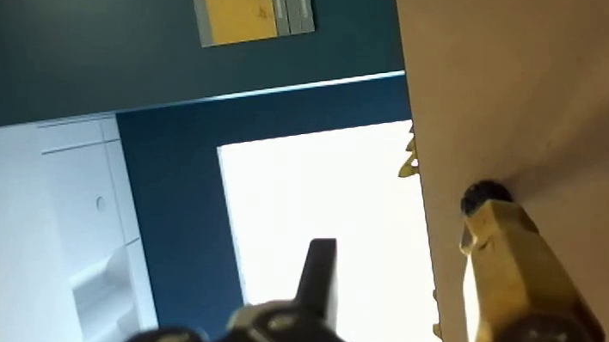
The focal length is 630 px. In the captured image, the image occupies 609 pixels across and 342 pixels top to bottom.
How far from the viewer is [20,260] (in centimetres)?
292.0

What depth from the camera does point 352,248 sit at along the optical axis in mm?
3403

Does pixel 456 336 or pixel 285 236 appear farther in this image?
pixel 285 236

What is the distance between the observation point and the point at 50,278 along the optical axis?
3120 millimetres

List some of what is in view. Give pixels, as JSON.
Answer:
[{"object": "black ring", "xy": [485, 193]}]

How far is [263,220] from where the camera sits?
3.551 metres

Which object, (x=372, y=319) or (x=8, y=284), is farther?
(x=372, y=319)

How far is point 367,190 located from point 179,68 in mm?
1461

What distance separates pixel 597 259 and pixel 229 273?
3.632 meters

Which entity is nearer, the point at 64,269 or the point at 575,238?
the point at 575,238

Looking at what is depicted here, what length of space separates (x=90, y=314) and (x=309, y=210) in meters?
1.254

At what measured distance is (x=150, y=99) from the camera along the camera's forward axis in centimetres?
214.9

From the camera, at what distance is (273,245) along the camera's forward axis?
357.2 centimetres

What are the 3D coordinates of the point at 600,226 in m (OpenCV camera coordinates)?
(0.156, 0.029, 0.315)

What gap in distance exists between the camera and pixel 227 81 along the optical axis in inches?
81.59

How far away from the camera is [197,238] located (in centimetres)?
387.2

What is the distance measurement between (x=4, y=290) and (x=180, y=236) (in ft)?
3.975

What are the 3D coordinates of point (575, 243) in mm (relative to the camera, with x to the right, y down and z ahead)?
(144, 39, 319)
